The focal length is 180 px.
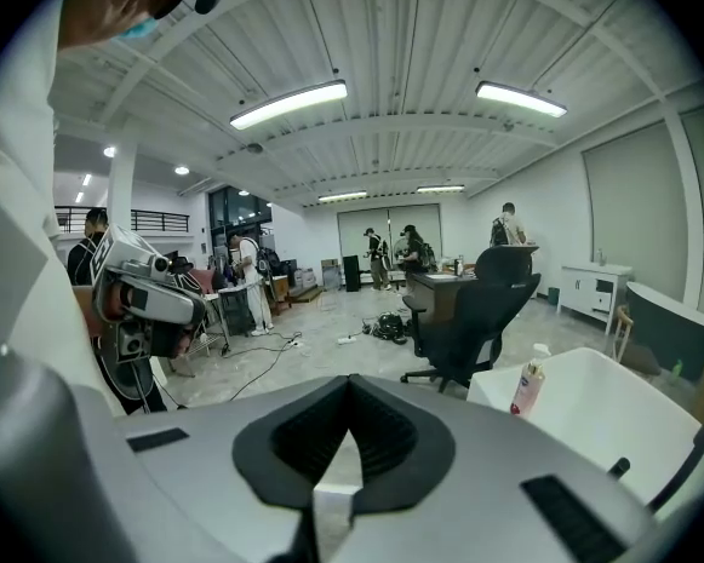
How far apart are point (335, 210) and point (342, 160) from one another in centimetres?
246.1

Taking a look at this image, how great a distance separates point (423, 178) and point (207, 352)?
5.118m

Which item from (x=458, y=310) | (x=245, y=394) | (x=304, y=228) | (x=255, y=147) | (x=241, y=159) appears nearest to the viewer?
(x=458, y=310)

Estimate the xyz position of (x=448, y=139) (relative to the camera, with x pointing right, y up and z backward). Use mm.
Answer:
(1608, 2361, -2429)

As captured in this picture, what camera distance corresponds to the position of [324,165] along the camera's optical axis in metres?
3.246

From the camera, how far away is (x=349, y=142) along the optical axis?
253.9 centimetres

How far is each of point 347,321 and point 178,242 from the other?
27.797 feet

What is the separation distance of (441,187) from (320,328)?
4084 millimetres

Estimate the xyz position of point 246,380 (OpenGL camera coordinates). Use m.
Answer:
(-1.027, -0.965, -1.497)

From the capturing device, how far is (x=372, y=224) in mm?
5451

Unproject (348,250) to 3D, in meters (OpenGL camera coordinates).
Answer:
(-0.112, 0.991, -5.712)

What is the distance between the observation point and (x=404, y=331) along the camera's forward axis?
2249mm

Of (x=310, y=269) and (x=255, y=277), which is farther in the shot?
(x=310, y=269)

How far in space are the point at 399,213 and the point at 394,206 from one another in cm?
29.7

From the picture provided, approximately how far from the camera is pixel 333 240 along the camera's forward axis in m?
5.737

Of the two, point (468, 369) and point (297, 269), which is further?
point (297, 269)

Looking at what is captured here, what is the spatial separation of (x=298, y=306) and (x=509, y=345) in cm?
391.3

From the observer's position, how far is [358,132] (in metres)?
2.011

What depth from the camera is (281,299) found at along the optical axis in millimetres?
4193

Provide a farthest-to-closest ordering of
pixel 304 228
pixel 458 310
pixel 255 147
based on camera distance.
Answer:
pixel 304 228
pixel 255 147
pixel 458 310

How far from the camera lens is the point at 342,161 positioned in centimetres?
317.8

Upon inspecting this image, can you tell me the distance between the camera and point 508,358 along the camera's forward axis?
55.64 inches

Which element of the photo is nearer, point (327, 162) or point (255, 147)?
point (255, 147)
